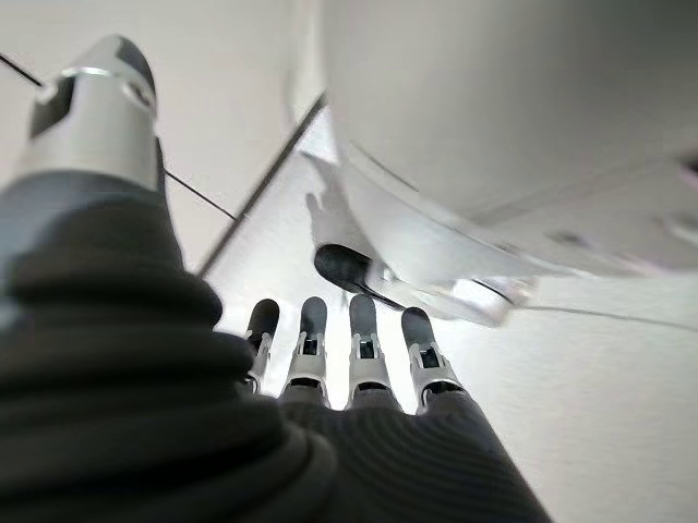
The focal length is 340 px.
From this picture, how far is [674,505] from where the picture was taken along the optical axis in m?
0.556

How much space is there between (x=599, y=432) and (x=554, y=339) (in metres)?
0.158

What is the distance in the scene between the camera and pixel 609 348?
589mm

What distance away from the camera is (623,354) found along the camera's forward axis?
0.588 metres

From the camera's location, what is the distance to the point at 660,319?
0.603 metres

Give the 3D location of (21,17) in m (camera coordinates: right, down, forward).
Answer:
(-0.162, -0.120, 0.186)

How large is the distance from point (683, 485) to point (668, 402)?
132mm

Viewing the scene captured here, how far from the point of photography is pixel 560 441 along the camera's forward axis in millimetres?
566

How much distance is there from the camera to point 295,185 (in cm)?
61.3

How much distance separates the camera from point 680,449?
57.0 cm

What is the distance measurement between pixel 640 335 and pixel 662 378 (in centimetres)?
7.8

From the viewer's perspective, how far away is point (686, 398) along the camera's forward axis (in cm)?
58.2

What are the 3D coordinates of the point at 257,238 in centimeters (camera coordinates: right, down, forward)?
(-11.8, -0.7, 59.5)

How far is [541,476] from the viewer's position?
558 millimetres

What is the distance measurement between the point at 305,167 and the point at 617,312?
595 mm

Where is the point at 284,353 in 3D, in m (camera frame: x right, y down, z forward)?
(-0.068, 0.183, 0.561)

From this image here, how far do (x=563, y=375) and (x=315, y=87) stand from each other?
621 mm

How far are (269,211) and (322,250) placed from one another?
116 mm
